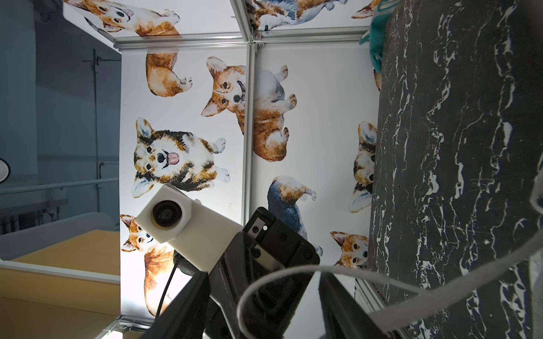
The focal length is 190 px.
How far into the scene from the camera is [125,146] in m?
0.782

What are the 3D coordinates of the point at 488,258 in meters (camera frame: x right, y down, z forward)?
(0.289, 0.103, 0.243)

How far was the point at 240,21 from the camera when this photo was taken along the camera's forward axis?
0.567m

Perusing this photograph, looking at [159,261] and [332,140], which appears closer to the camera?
[332,140]

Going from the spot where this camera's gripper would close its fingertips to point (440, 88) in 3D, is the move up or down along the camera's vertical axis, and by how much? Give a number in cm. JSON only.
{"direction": "up", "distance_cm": 18.8}

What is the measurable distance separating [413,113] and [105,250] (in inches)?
80.15

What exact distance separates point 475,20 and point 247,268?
444 mm

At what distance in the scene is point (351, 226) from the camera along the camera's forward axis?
0.678m

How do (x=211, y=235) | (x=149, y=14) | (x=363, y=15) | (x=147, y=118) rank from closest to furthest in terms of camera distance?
(x=211, y=235), (x=363, y=15), (x=149, y=14), (x=147, y=118)

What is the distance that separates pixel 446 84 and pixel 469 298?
30.9cm

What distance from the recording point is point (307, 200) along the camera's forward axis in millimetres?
693

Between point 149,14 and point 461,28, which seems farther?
point 149,14

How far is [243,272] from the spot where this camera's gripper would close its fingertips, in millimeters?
43

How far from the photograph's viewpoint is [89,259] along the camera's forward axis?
1.362 meters

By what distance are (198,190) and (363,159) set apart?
2.038 ft

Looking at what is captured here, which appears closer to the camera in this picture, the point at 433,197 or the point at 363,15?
the point at 433,197

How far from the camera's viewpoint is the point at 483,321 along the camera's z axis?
24.6cm

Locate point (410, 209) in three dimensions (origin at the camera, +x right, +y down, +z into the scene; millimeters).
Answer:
(310, 73, 399)

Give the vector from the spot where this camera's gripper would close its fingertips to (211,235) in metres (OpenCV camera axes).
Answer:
(-0.049, 0.004, 0.079)

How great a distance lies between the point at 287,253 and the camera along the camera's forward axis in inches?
6.56

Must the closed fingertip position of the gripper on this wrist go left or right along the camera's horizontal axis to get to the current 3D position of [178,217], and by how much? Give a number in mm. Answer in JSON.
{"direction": "left", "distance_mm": 73}

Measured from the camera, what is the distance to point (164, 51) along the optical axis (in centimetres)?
73.3

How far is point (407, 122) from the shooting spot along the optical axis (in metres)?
0.424

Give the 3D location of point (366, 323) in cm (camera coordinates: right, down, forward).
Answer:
(3.3, 4.6, 6.1)

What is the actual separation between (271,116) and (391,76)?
36.7 centimetres

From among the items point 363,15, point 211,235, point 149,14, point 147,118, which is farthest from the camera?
point 147,118

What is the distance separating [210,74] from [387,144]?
630 mm
